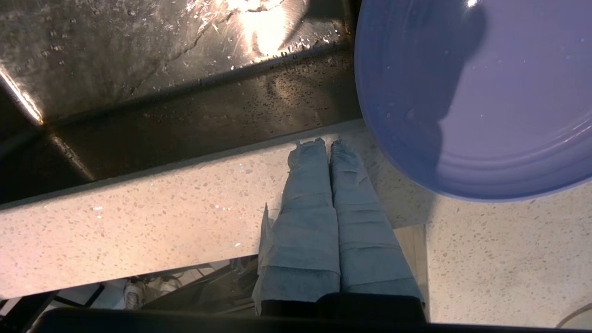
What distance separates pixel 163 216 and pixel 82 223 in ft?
0.241

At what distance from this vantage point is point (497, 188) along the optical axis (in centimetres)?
19.7

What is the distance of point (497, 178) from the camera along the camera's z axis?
0.656 ft

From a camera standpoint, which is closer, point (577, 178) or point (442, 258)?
point (577, 178)

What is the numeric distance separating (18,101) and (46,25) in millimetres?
122

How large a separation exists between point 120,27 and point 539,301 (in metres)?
0.562

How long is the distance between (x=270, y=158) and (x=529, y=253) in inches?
9.42

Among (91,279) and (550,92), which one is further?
(91,279)

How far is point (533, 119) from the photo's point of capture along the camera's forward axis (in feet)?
0.612

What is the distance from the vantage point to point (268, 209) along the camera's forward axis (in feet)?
0.787

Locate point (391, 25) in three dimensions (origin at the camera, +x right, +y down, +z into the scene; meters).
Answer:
(0.050, -0.075, 0.155)

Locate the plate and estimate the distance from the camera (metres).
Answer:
(485, 93), 0.181 metres

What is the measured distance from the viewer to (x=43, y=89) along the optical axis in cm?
41.5

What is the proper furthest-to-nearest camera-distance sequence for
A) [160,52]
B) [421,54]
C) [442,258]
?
[160,52] → [442,258] → [421,54]

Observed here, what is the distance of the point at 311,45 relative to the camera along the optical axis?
0.364m

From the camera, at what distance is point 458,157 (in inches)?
7.92

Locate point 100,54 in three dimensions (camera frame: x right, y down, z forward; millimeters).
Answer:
(-260, -150, 390)

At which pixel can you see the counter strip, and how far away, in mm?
(139, 222), 251 mm

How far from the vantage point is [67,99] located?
1.376ft
